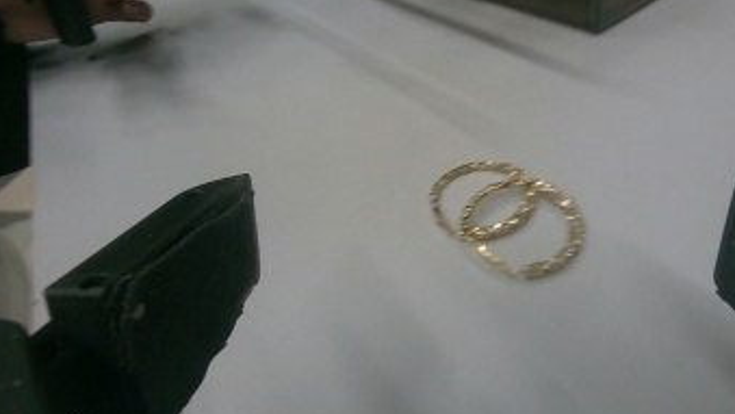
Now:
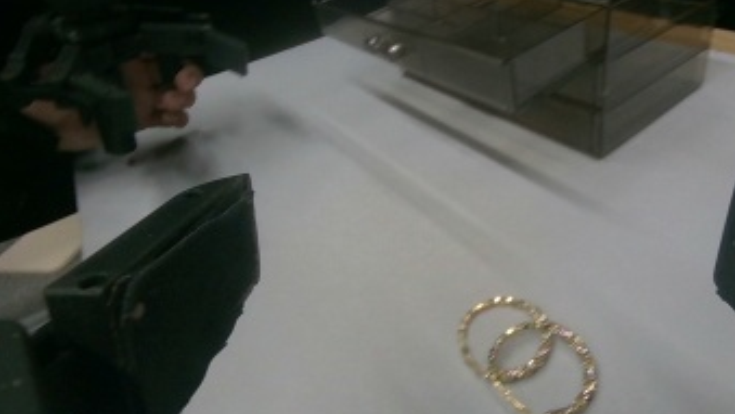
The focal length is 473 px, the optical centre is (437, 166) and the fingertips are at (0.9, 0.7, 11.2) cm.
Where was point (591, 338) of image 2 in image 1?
[579, 196]
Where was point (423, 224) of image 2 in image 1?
[399, 100]
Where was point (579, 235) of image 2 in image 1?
[571, 103]
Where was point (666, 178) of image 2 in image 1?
[670, 51]
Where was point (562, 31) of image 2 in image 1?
out of view
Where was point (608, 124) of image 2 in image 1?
out of view
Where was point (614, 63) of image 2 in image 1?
out of view
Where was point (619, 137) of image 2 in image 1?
[619, 13]
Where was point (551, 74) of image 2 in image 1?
out of view
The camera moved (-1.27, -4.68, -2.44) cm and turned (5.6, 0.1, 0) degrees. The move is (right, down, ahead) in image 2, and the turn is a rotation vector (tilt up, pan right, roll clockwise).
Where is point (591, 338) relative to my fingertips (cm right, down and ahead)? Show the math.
In image 1: (579, 196)
Lens distortion: small
Without the rotation = (579, 196) rotated by (-5.6, -0.1, 0) degrees = (580, 243)
Parallax in y = 243 - 338 = -95 px
Pixels from centre = 243 - 166 = 77 px
Depth = (focal length × move down - pixels from centre × move ahead) / parallax = (473 × (-4.68) - 77 × (-2.44)) / (-95) = (-2213.64 - (-187.88)) / (-95) = -2025.76 / (-95) = 21.3 cm
Right of the camera = (x - centre x) × depth / focal length = (591 - 437) × 21.3 / 473 = 6.9 cm
Down from the camera = (y - centre y) × depth / focal length = (338 - 166) × 21.3 / 473 = 7.7 cm
From the fingertips = (right, down, depth) - fingertips = (6.9, 7.7, 21.3) - (0.9, 0.7, 11.2) = (6.0, 7.0, 10.1) cm
Between the fingers? no
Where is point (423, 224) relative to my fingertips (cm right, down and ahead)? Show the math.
In image 1: (399, 100)
Lens distortion: small
Without the rotation = (399, 100) rotated by (-5.6, -0.1, 0) degrees = (399, 147)
Parallax in y = 147 - 224 = -77 px
Pixels from centre = 147 - 166 = -19 px
Depth = (focal length × move down - pixels from centre × move ahead) / parallax = (473 × (-4.68) - (-19) × (-2.44)) / (-77) = (-2213.64 - 46.36) / (-77) = -2260 / (-77) = 29.4 cm
Right of the camera = (x - centre x) × depth / focal length = (423 - 437) × 29.4 / 473 = -0.9 cm
Down from the camera = (y - centre y) × depth / focal length = (224 - 166) × 29.4 / 473 = 3.6 cm
From the fingertips = (right, down, depth) - fingertips = (-0.9, 3.6, 29.4) - (0.9, 0.7, 11.2) = (-1.8, 2.9, 18.2) cm
Between the fingers? no
